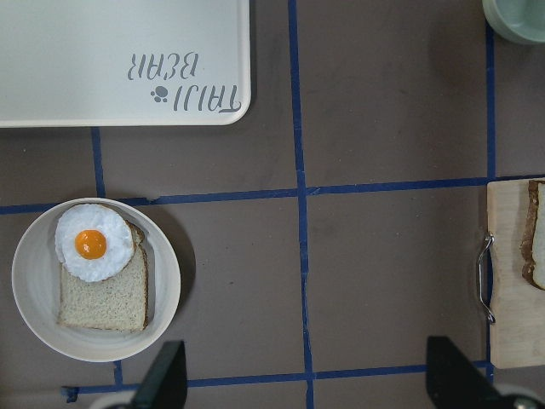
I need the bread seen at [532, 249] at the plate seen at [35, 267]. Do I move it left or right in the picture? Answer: left
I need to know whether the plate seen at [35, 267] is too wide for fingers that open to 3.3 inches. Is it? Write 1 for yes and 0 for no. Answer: 1
